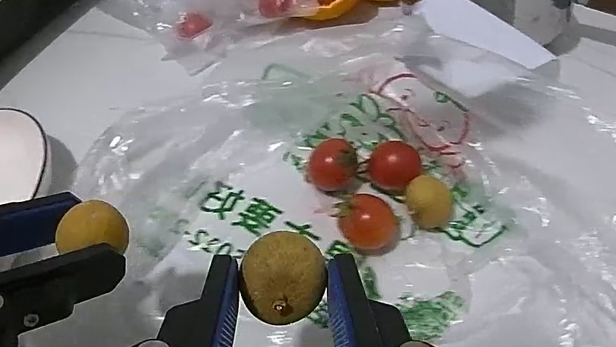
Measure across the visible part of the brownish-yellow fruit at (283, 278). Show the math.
Physical size ≈ 2.7 cm
Edges: (283, 231), (283, 325)
Apparent size = 325 - 231 = 94 px
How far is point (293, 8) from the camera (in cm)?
35.7
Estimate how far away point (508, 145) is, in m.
0.223
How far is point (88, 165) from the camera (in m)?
0.255
